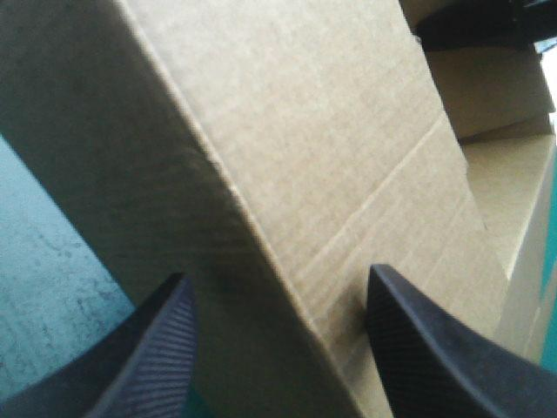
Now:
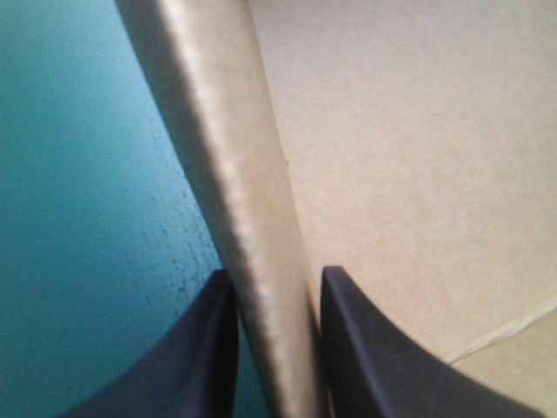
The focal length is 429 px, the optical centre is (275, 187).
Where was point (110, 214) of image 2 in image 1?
out of view
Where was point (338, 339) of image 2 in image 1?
on the gripper
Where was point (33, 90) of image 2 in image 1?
out of view
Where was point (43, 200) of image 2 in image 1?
out of view
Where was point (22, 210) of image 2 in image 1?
out of view
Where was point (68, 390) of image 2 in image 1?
out of view
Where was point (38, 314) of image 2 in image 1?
out of view
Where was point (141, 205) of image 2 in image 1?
out of view
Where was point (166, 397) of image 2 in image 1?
on the gripper
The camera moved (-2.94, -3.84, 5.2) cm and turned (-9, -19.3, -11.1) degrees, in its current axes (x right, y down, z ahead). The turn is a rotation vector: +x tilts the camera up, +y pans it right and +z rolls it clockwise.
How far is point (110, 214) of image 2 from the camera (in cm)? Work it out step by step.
In image 1: out of view, so can't triangulate
Depth by eye ≈ 37.6 cm
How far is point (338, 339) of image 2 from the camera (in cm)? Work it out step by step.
In image 1: it moves with the camera, so can't triangulate
Depth by eye ≈ 9.4 cm
